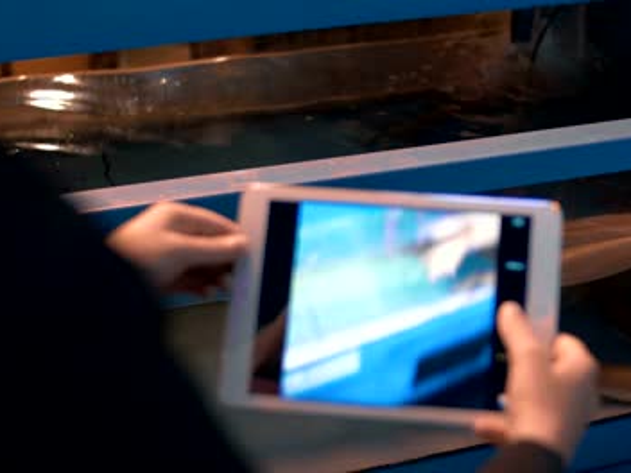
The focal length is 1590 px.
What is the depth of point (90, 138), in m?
1.671
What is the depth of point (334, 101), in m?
1.767
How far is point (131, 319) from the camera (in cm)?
97.9
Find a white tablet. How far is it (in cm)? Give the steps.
Position in the image: (382, 300)
Edges: (228, 325), (558, 271)
Span in pixels = √((558 - 228)² + (325 - 271)²) = 334 px
True span ≈ 24.8 cm
Depth = focal length · true span / span in pixels = 1590 · 24.8 / 334 = 118.1 cm
